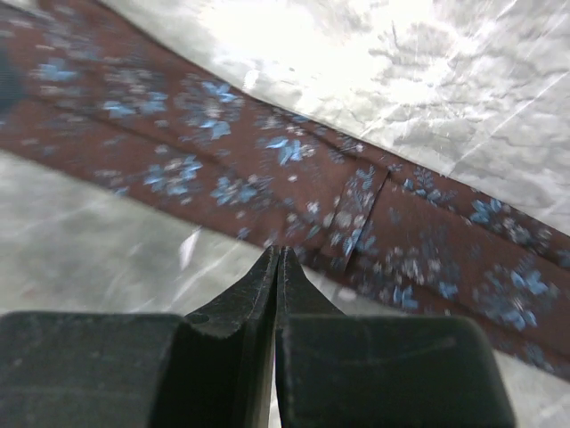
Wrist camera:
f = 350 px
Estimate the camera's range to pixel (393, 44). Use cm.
14.5
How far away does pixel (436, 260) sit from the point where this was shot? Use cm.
15.0
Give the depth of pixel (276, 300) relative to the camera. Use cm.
9.0
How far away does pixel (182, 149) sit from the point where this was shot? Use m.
0.176
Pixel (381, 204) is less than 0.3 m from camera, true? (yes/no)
Yes
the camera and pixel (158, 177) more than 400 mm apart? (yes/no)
No
